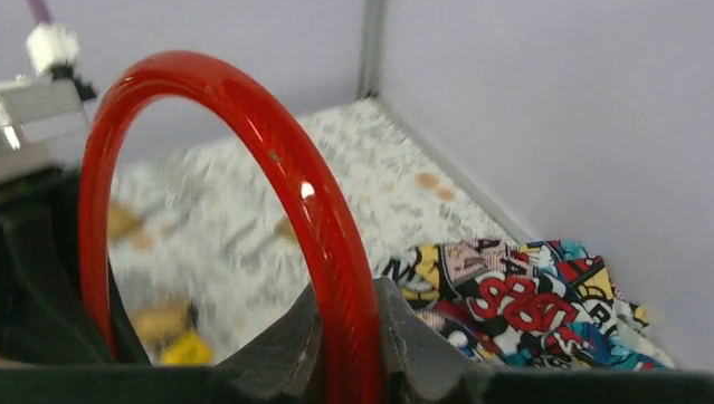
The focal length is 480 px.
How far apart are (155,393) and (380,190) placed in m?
0.738

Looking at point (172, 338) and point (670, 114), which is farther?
point (172, 338)

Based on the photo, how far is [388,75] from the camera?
908 millimetres

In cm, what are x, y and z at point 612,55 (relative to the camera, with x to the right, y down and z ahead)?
(27.9, -16.0, 53.1)

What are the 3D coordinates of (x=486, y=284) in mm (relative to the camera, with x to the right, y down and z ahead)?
(148, 94, 547)

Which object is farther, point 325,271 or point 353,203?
point 353,203

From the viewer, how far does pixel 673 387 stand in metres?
0.033

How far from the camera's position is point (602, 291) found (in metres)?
0.603

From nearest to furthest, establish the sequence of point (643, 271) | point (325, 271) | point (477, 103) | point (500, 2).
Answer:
point (325, 271), point (643, 271), point (500, 2), point (477, 103)

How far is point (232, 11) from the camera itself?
2.428 ft

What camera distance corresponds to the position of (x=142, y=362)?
0.267 meters

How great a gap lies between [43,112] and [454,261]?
47.8 centimetres

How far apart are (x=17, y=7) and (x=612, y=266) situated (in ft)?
2.656

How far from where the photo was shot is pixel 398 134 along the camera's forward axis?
0.874 metres

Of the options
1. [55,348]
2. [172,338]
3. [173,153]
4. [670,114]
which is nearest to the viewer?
[55,348]

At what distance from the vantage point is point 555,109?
61.6 cm

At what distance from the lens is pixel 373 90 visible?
3.157 ft

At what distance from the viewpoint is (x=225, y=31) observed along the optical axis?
75.5 centimetres

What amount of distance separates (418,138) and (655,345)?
478 millimetres

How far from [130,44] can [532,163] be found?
1.936 ft

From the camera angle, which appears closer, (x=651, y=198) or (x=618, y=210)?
(x=651, y=198)

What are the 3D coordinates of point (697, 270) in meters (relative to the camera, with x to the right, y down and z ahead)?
(0.377, 0.076, 0.527)

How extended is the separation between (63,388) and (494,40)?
0.704 m
